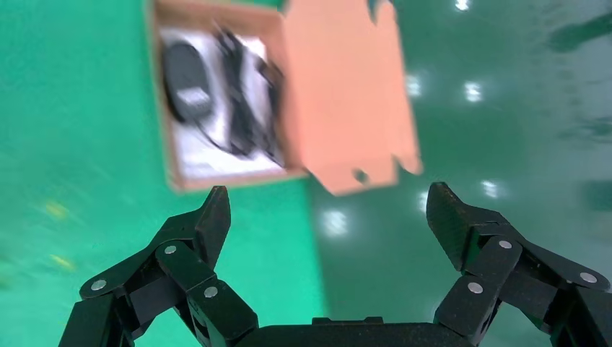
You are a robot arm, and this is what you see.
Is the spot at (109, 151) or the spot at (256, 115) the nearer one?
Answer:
The spot at (109, 151).
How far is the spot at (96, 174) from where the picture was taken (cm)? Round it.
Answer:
37 centimetres.
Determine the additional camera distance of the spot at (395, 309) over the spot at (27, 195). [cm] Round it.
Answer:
21 centimetres.
